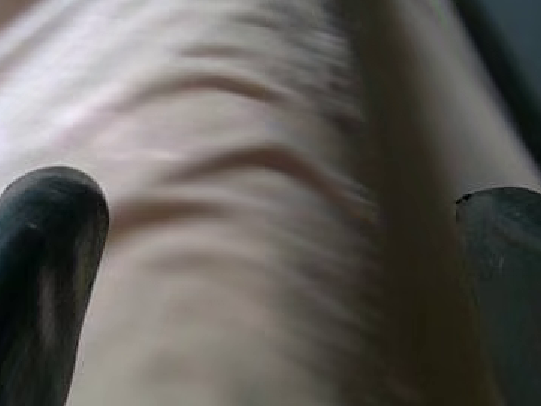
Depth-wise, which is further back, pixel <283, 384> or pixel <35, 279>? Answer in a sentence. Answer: That would be pixel <283, 384>.
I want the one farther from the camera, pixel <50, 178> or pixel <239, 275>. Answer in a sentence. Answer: Pixel <239, 275> is the more distant one.
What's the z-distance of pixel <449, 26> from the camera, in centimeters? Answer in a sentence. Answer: I'd estimate 50.4 cm.
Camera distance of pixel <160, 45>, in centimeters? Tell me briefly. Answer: Looks like 29.4 cm.
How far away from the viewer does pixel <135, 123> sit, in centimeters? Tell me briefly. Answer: Approximately 25.4 cm.
